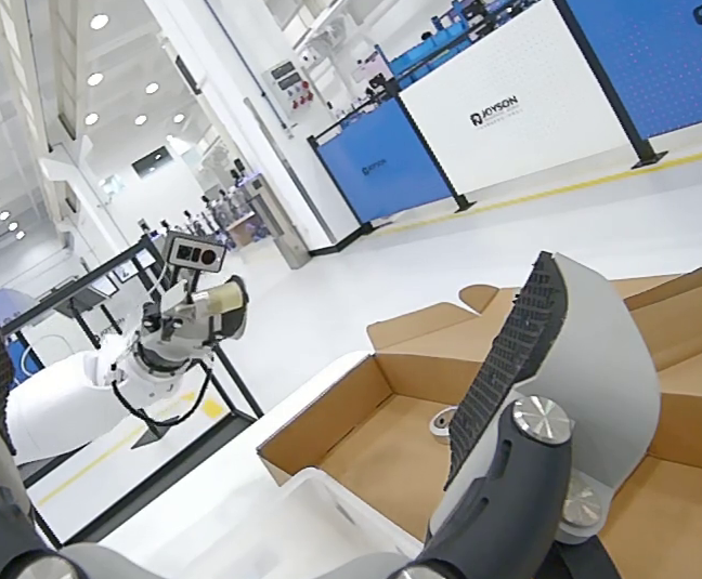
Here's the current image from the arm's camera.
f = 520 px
The camera's distance to the spot at pixel column 489, row 195 comes out to 13 ft.
The camera's distance to the spot at pixel column 519, row 218 comes out to 10 ft.
The camera's distance to the spot at pixel column 624, row 120 comes out to 9 ft.
